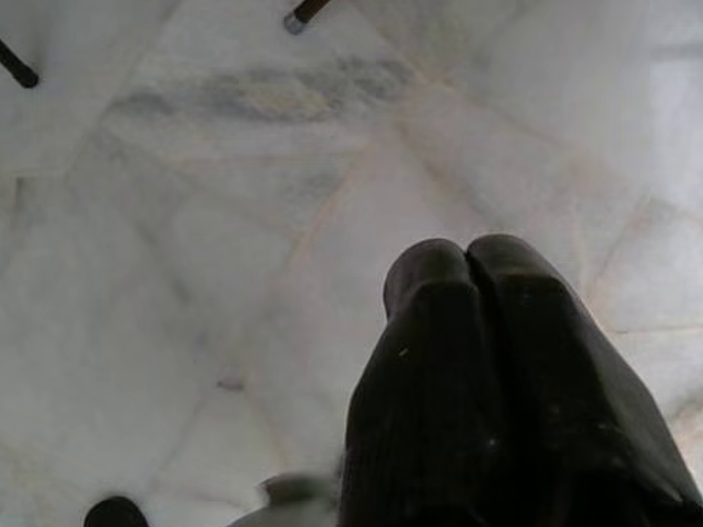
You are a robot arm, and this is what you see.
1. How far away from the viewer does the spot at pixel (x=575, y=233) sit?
Roughly 63.8 cm.
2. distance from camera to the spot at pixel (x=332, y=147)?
Roughly 69.2 cm.
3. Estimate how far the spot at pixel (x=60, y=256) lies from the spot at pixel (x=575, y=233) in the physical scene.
Roughly 61.7 cm.
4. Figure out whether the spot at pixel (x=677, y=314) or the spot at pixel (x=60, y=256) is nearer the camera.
The spot at pixel (x=677, y=314).
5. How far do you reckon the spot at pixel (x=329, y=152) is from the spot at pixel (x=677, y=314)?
Roughly 43.5 cm.
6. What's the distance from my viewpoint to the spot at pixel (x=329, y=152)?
Roughly 69.2 cm.
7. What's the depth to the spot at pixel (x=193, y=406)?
Roughly 66.7 cm.
